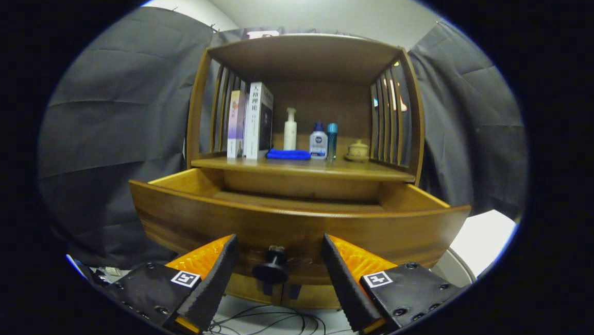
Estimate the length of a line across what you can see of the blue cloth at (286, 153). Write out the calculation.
Actual size ≈ 13.0 cm
Edge pixels: (267, 153), (309, 155)
Size in the image = √((309 - 267)² + (155 - 153)²) = 42 px
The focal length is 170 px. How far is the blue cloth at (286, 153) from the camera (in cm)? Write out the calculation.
Depth = focal length × actual size / size in the image = 170 × 13.0 / 42 = 52.6 cm
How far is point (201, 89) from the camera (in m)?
0.357
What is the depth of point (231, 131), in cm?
48.1
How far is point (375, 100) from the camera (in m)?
0.551
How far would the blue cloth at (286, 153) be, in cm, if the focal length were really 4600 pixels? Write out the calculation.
Depth = focal length × actual size / size in the image = 4600 × 13.0 / 42 = 1423.8 cm
